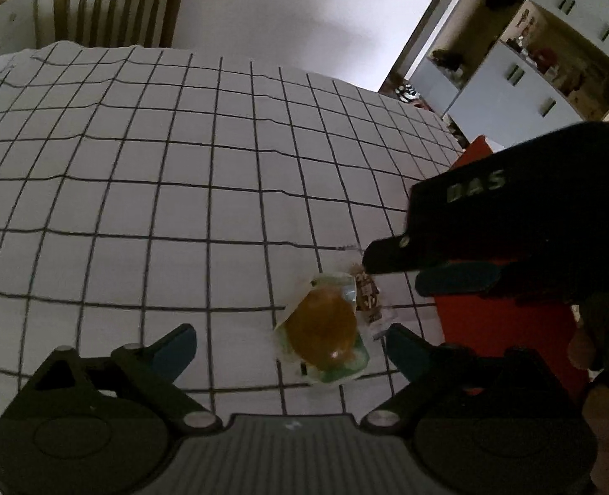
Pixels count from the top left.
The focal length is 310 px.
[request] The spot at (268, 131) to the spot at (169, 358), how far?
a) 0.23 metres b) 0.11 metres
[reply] a)
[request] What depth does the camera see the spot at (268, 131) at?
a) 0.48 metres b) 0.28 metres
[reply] b)
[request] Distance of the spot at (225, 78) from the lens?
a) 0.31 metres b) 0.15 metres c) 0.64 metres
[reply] a)
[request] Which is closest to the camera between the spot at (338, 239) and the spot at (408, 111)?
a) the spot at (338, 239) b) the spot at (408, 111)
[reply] a)
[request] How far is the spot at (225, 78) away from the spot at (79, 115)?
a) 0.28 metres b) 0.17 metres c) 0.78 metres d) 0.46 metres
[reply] b)
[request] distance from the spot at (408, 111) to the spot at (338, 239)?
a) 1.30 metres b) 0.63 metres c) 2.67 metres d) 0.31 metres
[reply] d)
